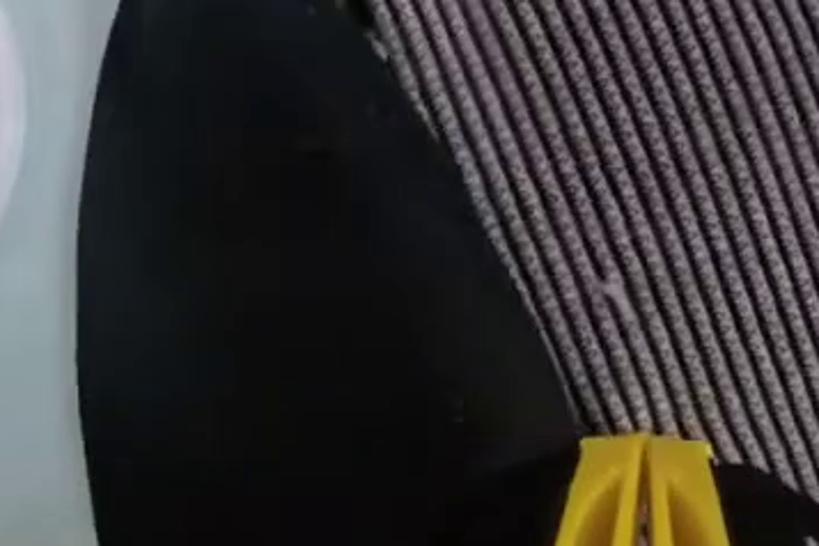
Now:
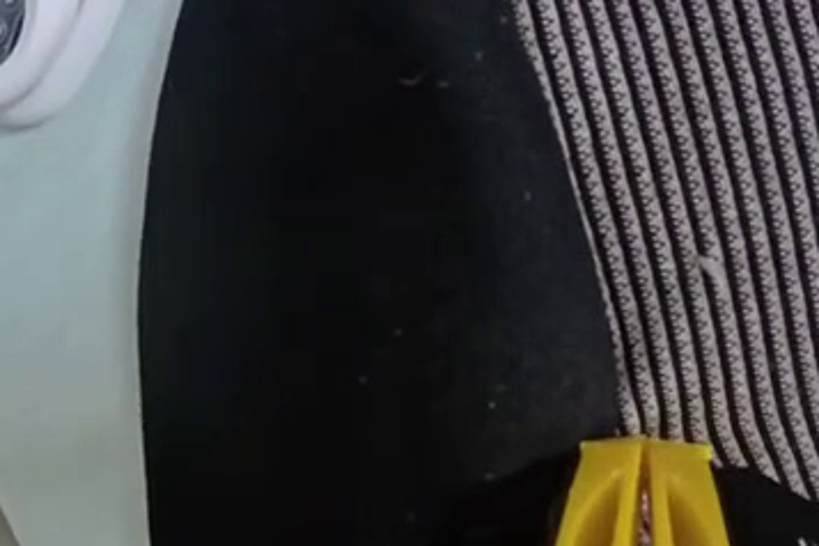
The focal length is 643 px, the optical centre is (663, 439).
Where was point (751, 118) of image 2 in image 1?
[631, 149]
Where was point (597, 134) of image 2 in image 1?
[488, 179]
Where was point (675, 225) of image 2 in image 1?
[573, 256]
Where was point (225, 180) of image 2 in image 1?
[141, 258]
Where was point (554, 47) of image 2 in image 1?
[438, 103]
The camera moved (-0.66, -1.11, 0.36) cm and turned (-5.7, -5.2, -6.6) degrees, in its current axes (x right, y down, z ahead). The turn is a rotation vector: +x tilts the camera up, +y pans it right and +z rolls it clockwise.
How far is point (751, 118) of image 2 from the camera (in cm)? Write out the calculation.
Match in image 1: (631, 149)
Lens distortion: too large to triangulate
Depth ≈ 14.6 cm
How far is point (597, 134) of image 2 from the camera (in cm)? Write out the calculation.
Match in image 1: (488, 179)
Lens distortion: too large to triangulate
Depth ≈ 14.9 cm
